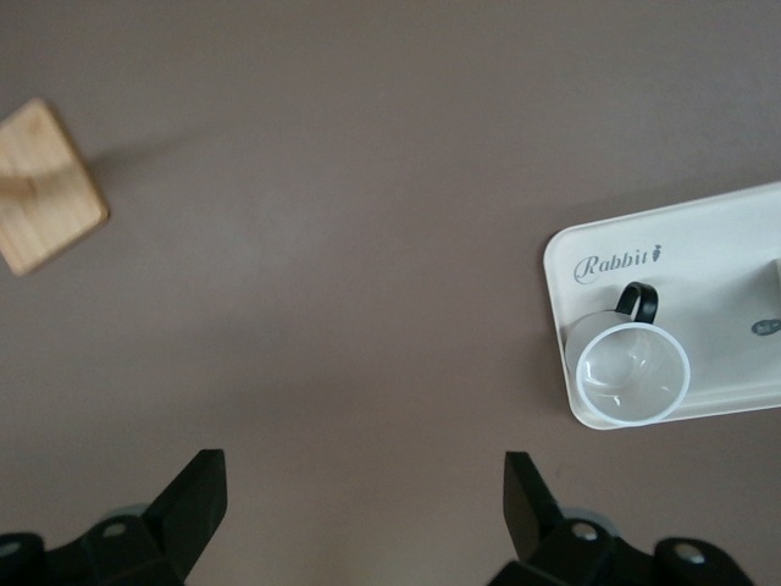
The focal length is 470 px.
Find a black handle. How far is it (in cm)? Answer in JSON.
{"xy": [636, 292], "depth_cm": 45.2}
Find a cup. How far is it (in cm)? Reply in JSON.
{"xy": [630, 369], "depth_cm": 49.9}
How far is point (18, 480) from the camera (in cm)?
67.2
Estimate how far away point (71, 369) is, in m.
0.626
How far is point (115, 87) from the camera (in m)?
0.552
